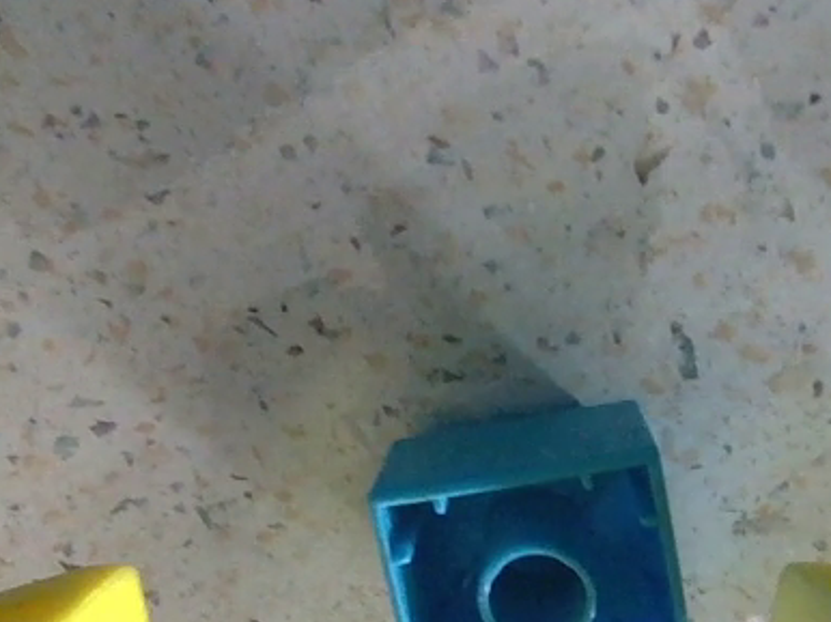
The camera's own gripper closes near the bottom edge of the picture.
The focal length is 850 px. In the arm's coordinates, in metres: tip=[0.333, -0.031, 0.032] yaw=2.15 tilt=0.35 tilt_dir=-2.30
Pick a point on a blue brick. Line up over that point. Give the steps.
Blue brick: pixel (524, 528)
Where the gripper would land: (462, 579)
Error right in the picture ≈ 0.007 m
Error up in the picture ≈ 0.007 m
Picture right, in the arm's axes = (cos(yaw), sin(yaw)) = (cos(2.15), sin(2.15)) = (-0.547, 0.837)
Picture up, in the arm's axes = (-sin(yaw), cos(yaw)) = (-0.837, -0.547)
Move = error right × picture right + error up × picture up = 0.007 × (-0.547, 0.837) + 0.007 × (-0.837, -0.547) = (-0.010, 0.002) m
New position = tip + move = (0.333, -0.031) + (-0.010, 0.002) = (0.323, -0.029) m
Distance to move = √((-0.010)² + 0.002²) = 0.010 m
Lined up before the move (within 0.02 m)? 0.010 < 0.02, so yes
